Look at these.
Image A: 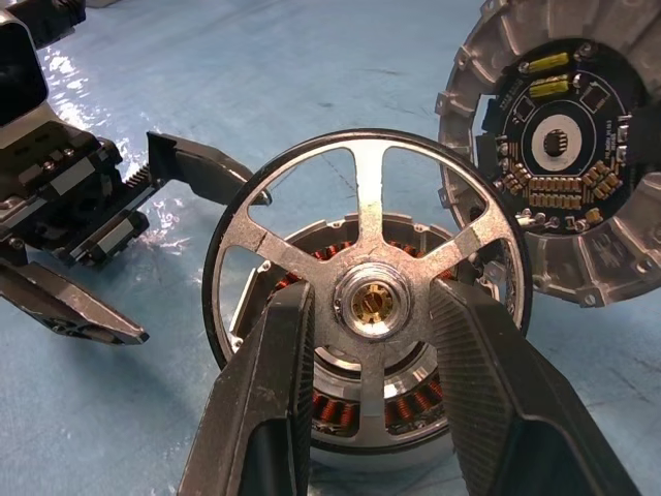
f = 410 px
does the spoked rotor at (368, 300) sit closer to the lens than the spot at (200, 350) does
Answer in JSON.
{"estimate": true}
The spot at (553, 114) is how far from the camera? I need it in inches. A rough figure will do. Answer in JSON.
{"estimate_in": 5}
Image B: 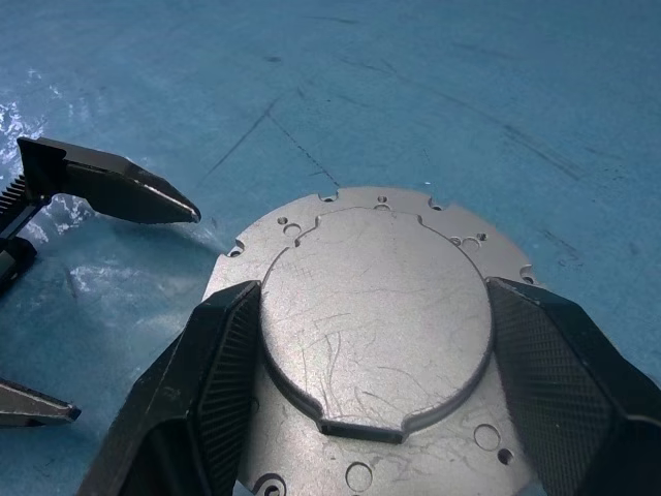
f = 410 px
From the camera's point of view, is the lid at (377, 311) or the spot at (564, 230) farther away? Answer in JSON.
{"estimate": "spot at (564, 230)"}
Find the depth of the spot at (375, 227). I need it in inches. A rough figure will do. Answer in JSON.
{"estimate_in": 4}
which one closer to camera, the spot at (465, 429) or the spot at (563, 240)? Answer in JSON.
{"estimate": "spot at (465, 429)"}
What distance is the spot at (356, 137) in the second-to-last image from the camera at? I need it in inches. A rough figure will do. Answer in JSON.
{"estimate_in": 4}
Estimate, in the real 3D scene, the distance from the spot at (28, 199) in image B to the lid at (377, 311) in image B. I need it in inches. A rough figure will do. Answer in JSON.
{"estimate_in": 6}
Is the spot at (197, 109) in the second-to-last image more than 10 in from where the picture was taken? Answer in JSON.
{"estimate": true}
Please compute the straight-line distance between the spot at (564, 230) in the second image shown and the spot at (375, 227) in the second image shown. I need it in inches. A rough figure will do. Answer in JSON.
{"estimate_in": 4}
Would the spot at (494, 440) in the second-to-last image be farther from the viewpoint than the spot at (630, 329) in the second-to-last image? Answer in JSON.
{"estimate": false}
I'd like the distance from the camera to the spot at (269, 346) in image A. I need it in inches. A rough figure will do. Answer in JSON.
{"estimate_in": 3}
